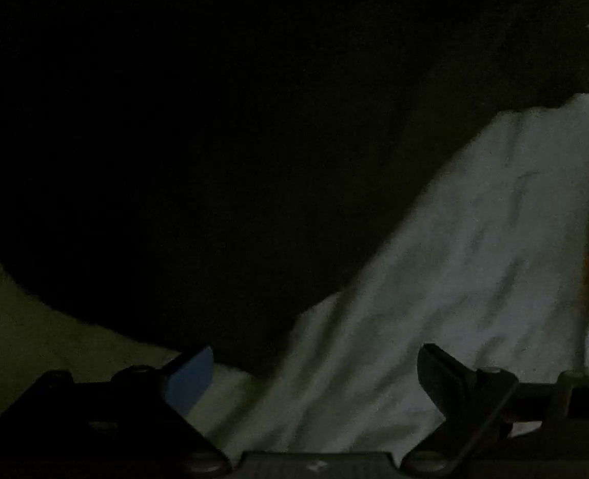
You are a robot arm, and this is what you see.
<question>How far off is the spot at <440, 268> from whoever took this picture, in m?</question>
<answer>Approx. 0.233 m.</answer>
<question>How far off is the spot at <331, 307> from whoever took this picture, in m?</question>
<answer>Approx. 0.210 m.</answer>
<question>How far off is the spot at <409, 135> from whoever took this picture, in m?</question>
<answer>Approx. 0.242 m.</answer>
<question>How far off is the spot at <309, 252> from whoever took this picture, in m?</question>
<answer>Approx. 0.208 m.</answer>
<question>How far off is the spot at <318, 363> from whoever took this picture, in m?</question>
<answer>Approx. 0.201 m.</answer>
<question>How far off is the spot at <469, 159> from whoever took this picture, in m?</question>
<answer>Approx. 0.266 m.</answer>
